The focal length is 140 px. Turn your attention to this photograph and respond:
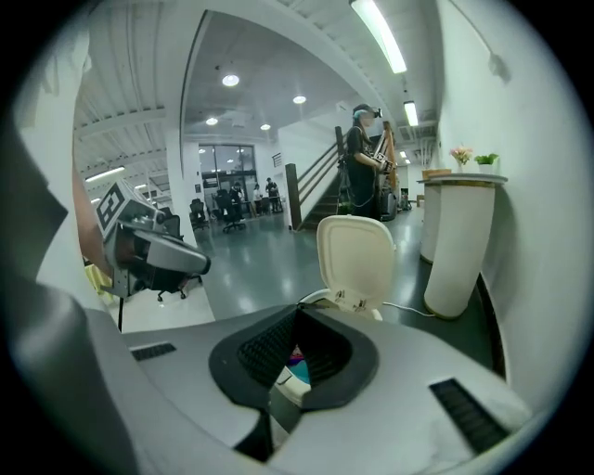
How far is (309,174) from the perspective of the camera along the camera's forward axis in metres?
3.21

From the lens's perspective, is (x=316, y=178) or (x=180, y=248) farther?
(x=316, y=178)

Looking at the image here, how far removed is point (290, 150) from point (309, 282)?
2825 mm

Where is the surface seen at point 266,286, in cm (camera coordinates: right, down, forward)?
(-26.8, 47.6, 119.9)

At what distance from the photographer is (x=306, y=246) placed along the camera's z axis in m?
2.07

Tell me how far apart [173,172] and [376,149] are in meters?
3.95

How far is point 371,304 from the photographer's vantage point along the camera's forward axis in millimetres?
309

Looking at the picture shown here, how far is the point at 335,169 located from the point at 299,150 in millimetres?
1359

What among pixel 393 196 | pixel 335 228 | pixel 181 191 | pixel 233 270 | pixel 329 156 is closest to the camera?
pixel 335 228

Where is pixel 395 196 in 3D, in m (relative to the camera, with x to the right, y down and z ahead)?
(2.477, -0.930, 3.004)

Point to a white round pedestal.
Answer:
(459, 246)

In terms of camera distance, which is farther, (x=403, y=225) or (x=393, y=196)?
(x=393, y=196)

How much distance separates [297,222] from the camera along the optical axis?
10.106 ft

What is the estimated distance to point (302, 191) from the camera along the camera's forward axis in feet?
10.13

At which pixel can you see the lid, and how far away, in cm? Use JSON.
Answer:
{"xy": [355, 255], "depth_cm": 31.3}

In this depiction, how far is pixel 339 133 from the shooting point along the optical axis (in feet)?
12.49

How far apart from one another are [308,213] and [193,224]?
453.6 centimetres

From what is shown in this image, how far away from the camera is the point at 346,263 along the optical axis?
1.115 ft

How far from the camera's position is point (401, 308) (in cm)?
71.5
